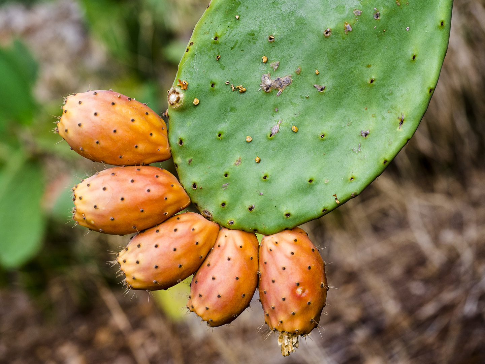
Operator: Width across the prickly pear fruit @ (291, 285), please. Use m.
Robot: 0.047 meters.
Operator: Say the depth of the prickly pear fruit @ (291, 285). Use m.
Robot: 0.343 meters.
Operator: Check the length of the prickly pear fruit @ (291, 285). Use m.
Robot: 0.083 meters.
